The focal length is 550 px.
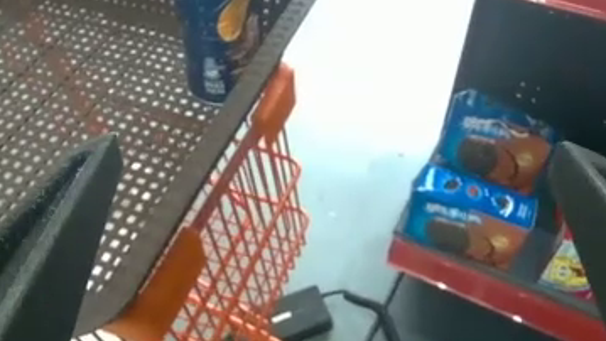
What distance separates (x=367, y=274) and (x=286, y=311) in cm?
24.2

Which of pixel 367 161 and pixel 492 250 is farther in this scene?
pixel 367 161

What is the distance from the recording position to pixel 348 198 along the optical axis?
4.690 feet

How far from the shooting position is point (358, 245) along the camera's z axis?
1.341 metres

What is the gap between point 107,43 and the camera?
53.3cm

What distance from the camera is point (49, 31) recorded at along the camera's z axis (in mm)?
547

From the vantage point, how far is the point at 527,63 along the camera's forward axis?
741mm

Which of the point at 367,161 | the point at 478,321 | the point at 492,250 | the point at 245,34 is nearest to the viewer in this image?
the point at 245,34

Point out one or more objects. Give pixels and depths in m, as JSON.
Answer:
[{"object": "black box", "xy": [318, 313], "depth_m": 1.131}]

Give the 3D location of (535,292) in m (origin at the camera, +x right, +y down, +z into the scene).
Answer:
(0.270, 0.142, 0.656)

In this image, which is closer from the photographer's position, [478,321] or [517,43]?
[517,43]

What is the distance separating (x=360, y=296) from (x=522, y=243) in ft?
1.908

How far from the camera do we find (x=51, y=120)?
47.3cm

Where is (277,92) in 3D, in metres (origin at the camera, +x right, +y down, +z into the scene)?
(-0.022, -0.068, 0.493)

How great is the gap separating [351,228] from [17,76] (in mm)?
969

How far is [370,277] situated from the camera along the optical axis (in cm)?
128.0

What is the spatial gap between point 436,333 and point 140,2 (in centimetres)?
79.4

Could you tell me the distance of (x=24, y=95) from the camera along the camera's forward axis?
49.3 cm
